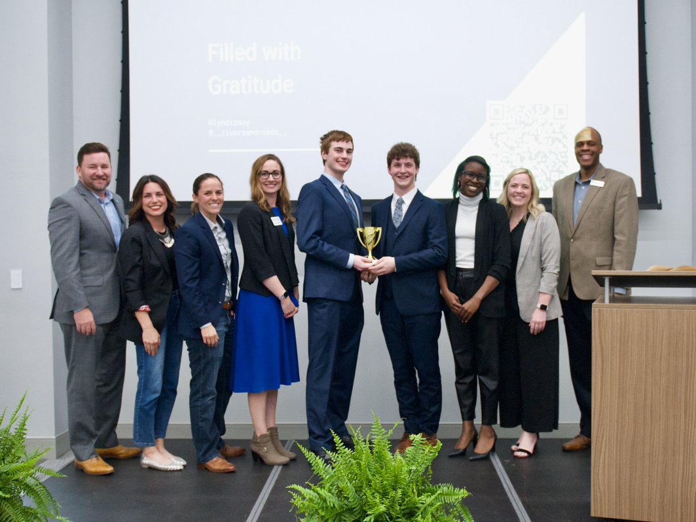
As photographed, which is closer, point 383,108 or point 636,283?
point 636,283

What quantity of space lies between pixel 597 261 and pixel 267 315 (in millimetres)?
1819

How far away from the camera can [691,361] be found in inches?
91.5

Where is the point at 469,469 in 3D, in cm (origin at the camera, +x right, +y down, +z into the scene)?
(63, 108, 329)

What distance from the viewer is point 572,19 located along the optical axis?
407 cm

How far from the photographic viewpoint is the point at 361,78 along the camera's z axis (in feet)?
13.7

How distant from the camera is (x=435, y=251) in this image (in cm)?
336

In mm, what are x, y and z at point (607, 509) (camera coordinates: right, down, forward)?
(984, 942, 2410)

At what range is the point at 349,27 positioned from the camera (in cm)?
418

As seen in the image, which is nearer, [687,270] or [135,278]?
[687,270]

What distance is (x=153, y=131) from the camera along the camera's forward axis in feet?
13.8

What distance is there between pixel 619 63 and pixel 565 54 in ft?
1.12

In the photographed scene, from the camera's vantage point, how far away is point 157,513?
9.17 ft

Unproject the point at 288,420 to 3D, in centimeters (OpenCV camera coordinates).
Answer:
(-40, 107, 430)

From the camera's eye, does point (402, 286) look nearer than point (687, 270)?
No

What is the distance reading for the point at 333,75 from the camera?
165 inches

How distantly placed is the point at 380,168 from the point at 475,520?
2.28 metres

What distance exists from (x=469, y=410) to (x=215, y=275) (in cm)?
157

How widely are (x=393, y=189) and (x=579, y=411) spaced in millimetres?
1910

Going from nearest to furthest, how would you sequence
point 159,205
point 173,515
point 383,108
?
point 173,515, point 159,205, point 383,108

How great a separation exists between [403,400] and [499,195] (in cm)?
142

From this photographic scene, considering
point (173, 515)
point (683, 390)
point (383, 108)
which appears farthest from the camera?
point (383, 108)

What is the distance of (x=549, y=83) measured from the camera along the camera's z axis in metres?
4.09
